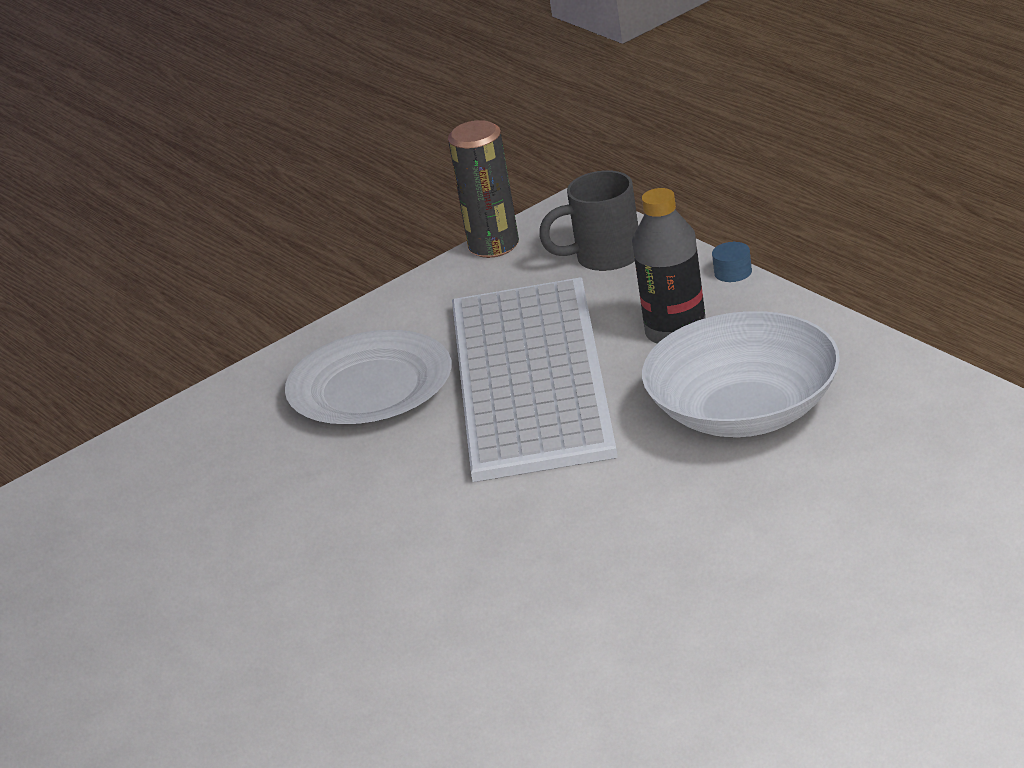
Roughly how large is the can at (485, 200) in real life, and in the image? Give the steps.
Real size ≈ 14.0 cm
Edges: (471, 121), (495, 256)
Size in the image = √((495 − 471)² + (256 − 121)²) = 137 px
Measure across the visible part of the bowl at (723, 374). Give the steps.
Real size ≈ 17.0 cm
Edges: (642, 374), (834, 374)
Size in the image = 834 − 642 = 192 px
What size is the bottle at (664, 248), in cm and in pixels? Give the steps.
Real size ≈ 13.6 cm
Edges: (657, 188), (675, 329)
Size in the image = √((675 − 657)² + (329 − 188)²) = 142 px
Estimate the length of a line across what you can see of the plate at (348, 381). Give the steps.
Real size ≈ 15.9 cm
Edges: (286, 397), (449, 356)
Size in the image = √((449 − 286)² + (397 − 356)²) = 168 px
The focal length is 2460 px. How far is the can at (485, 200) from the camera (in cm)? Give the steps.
Depth = focal length × real size ÷ size in the image = 2460 × 14.0 ÷ 137 = 251.4 cm
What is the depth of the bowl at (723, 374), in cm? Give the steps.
Depth = focal length × real size ÷ size in the image = 2460 × 17.0 ÷ 192 = 217.8 cm
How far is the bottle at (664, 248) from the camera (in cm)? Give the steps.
Depth = focal length × real size ÷ size in the image = 2460 × 13.6 ÷ 142 = 235.6 cm
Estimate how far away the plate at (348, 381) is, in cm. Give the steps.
Depth = focal length × real size ÷ size in the image = 2460 × 15.9 ÷ 168 = 232.8 cm
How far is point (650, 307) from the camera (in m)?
2.30
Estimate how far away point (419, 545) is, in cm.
210.8
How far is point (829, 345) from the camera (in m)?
2.19
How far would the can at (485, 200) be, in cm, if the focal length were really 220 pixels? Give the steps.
Depth = focal length × real size ÷ size in the image = 220 × 14.0 ÷ 137 = 22.5 cm
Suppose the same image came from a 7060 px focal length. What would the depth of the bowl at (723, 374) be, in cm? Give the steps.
Depth = focal length × real size ÷ size in the image = 7060 × 17.0 ÷ 192 = 625.1 cm
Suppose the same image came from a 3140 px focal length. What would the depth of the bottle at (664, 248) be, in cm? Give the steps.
Depth = focal length × real size ÷ size in the image = 3140 × 13.6 ÷ 142 = 300.7 cm
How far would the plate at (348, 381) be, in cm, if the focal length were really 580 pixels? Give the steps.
Depth = focal length × real size ÷ size in the image = 580 × 15.9 ÷ 168 = 54.9 cm
